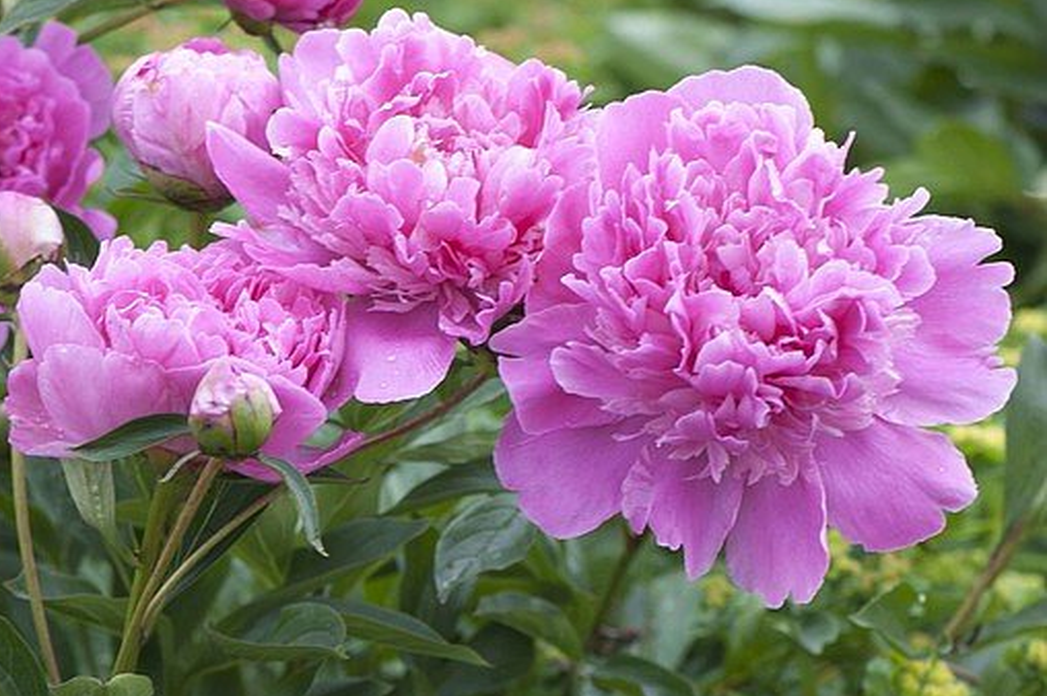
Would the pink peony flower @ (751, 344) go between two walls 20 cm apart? yes
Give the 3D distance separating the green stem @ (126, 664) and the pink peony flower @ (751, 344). About 20.7 cm, straight-line.
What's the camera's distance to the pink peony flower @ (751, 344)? Somewhere near 103.7 cm.
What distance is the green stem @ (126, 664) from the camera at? 111.5 cm from the camera.
